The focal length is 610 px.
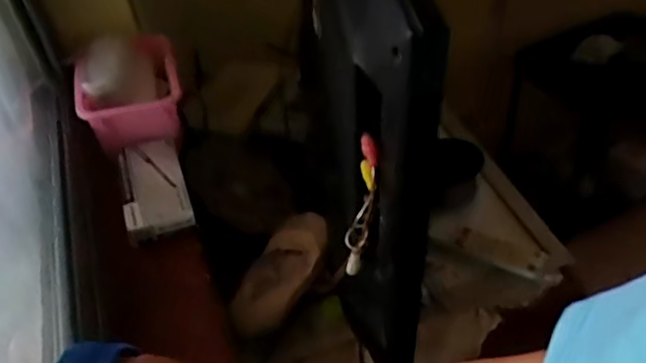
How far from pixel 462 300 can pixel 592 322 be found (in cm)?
51.4

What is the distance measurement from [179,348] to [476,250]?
1.462ft

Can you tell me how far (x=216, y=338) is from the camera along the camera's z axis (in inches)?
23.62

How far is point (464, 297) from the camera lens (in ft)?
2.71

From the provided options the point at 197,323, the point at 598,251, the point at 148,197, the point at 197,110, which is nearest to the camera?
the point at 197,323

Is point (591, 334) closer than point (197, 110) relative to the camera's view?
Yes

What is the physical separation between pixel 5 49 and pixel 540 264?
73.7 cm

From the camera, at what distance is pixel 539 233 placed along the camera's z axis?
0.89 m

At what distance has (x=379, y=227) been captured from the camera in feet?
1.87

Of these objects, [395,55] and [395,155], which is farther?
[395,155]

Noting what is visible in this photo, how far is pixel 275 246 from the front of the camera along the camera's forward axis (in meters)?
0.84

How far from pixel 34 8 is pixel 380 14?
49.9 cm

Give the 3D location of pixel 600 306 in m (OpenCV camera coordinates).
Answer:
(0.147, 0.066, 0.325)

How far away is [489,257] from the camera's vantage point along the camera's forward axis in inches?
33.40

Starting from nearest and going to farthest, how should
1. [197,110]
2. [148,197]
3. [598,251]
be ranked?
1. [148,197]
2. [197,110]
3. [598,251]

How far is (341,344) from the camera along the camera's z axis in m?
0.77

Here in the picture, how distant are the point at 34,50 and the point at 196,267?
33.5 cm

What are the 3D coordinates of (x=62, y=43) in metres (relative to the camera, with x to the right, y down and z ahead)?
(-0.344, -0.182, 0.810)

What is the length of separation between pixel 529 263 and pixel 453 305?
12.0 cm

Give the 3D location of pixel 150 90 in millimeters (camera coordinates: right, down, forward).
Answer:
(-226, -119, 805)

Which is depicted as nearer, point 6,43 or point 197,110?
point 6,43

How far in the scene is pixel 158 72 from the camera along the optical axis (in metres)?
0.86

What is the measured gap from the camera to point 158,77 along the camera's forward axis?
33.78 inches
